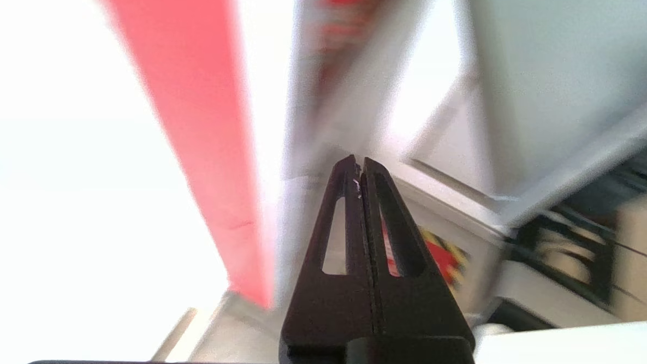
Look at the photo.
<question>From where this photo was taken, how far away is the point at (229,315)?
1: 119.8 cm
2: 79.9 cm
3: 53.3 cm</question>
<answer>1</answer>
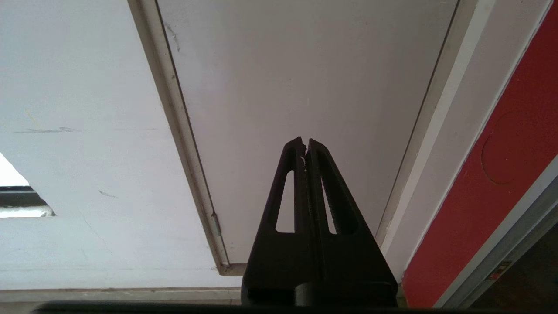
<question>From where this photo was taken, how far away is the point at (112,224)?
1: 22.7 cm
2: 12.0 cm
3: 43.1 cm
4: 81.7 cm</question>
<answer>4</answer>
